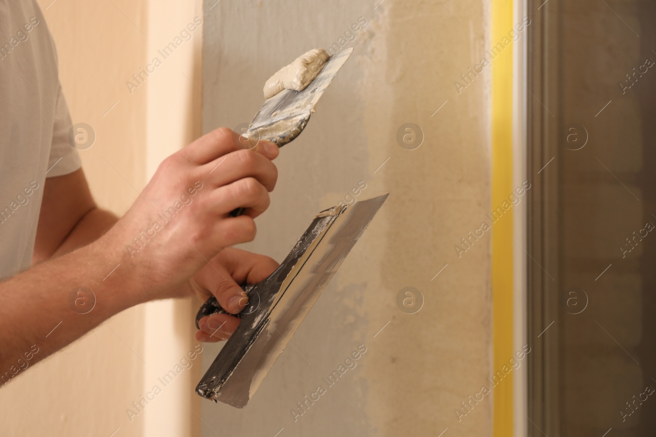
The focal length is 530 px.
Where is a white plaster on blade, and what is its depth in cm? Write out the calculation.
Location: (297, 73)
Opposite edges: (264, 93), (327, 53)
Size in pixels = √((327 − 264)² + (93 − 53)²) = 75 px
Real size ≈ 5.5 cm
Distance from the camera = focal length × real size / size in pixels = 530 × 5.5 / 75 = 38.9 cm
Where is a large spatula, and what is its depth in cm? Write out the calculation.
Location: (283, 302)
Opposite edges: (208, 398), (381, 196)
Size in pixels = √((381 − 208)² + (398 − 196)²) = 266 px
Real size ≈ 18.7 cm
Distance from the camera = focal length × real size / size in pixels = 530 × 18.7 / 266 = 37.3 cm
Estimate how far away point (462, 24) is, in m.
0.53
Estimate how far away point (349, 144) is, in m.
0.54
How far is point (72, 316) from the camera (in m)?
0.38
